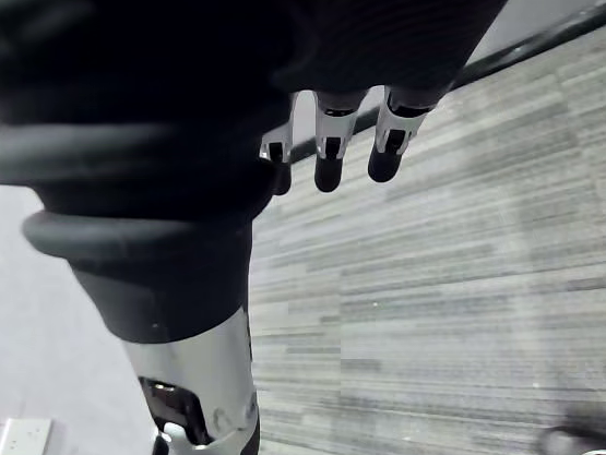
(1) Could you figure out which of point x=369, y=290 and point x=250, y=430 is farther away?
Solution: For point x=369, y=290 versus point x=250, y=430, the deeper object is point x=369, y=290.
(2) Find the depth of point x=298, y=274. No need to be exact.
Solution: In this image, the depth of point x=298, y=274 is roughly 86 cm.
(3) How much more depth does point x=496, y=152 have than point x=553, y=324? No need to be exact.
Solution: The difference in camera distance, point x=496, y=152 minus point x=553, y=324, is 16 cm.
